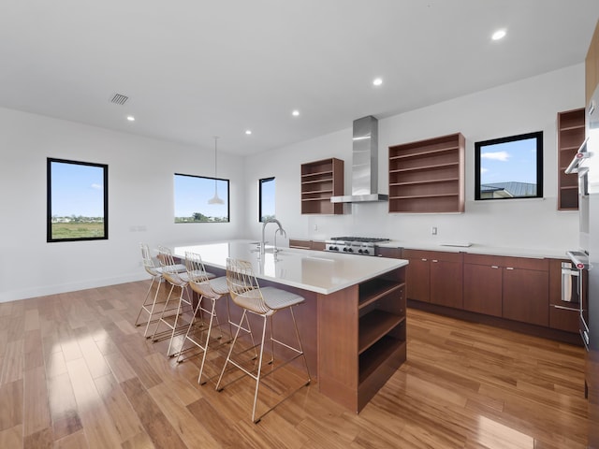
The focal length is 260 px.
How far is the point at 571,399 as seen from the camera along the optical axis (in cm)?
189

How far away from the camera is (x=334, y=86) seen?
350cm

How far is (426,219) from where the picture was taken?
13.6 ft

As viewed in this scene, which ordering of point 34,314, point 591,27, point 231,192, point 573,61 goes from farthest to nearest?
point 231,192, point 34,314, point 573,61, point 591,27

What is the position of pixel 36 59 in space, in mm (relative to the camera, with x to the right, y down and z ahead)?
(-2850, -1787, 2848)

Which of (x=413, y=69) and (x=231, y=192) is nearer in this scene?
(x=413, y=69)

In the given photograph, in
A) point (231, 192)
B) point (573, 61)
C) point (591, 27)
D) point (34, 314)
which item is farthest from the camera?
point (231, 192)

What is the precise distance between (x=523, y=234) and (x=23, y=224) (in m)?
7.39

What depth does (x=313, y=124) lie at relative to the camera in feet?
16.2

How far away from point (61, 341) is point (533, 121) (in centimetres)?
603

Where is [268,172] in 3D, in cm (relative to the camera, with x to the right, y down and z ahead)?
(-81, -134, 677)

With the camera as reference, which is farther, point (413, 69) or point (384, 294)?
point (413, 69)

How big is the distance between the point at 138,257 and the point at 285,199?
3395 millimetres

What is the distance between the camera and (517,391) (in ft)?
6.56

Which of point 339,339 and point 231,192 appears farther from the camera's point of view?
point 231,192

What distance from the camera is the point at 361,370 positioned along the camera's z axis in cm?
191

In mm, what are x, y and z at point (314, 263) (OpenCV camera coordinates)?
(131, 350, 2369)

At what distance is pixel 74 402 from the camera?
74.2 inches

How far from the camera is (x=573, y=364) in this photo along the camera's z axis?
2.35 meters

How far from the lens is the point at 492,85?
11.4ft

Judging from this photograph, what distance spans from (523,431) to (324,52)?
3.49 meters

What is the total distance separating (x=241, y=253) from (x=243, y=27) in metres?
2.23

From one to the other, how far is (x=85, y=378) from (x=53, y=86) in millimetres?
3620
